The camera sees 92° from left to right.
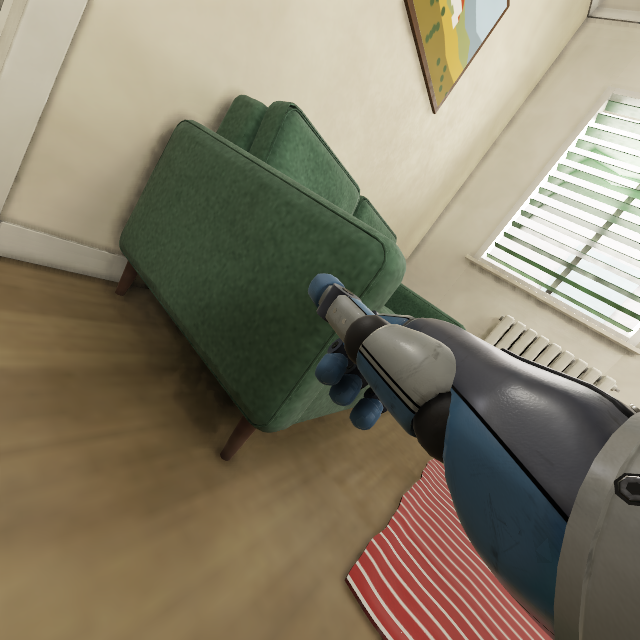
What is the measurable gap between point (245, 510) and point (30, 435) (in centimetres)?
39.8

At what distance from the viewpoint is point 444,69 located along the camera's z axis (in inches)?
61.28

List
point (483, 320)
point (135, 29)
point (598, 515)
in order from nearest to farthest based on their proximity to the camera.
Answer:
point (598, 515), point (135, 29), point (483, 320)

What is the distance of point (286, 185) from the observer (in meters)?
0.663

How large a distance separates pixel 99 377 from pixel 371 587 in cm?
73.9

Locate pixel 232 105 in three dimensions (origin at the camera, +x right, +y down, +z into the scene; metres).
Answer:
(-0.270, -0.663, 0.957)

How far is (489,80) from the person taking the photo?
1.918m

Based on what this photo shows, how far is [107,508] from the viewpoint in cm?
48.5

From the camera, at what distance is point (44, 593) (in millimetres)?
370

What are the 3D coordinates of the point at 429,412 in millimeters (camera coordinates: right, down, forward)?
(27, 23, 76)

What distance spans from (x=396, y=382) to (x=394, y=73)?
1.746 metres

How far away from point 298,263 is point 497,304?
7.179ft

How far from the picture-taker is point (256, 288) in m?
0.650

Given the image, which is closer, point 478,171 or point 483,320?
point 483,320

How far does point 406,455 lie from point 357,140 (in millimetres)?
1456

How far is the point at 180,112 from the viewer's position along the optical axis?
3.048ft

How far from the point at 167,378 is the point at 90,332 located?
0.735ft

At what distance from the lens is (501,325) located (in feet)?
7.151

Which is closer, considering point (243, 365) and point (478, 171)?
point (243, 365)

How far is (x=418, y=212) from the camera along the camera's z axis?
232.8cm

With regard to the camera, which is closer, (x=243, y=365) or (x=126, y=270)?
(x=243, y=365)

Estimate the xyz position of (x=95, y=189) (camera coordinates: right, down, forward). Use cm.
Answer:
(-65.3, -38.0, 90.2)

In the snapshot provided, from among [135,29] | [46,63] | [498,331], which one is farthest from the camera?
[498,331]
